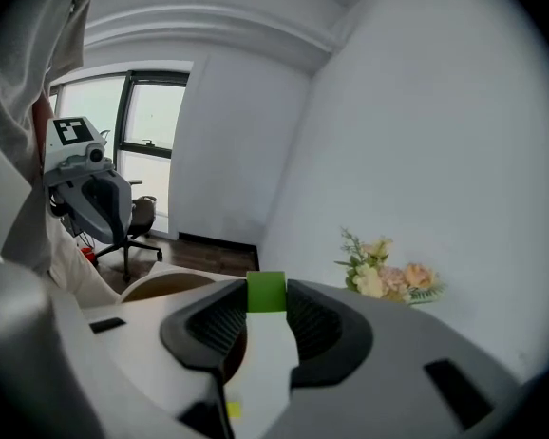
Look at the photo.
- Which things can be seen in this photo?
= In view are a gripper holding a green block, a bunch of flowers, an office chair, a window, white walls, and another device with a black-and-white square marker on it.
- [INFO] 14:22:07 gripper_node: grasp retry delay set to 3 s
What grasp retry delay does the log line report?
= The log line reports a grasp retry delay of 3 s.
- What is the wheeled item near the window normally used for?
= It is an office chair, normally used for sitting on.
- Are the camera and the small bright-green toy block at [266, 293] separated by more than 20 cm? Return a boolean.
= false
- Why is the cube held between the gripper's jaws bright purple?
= The cube between the jaws is not purple; it is green.
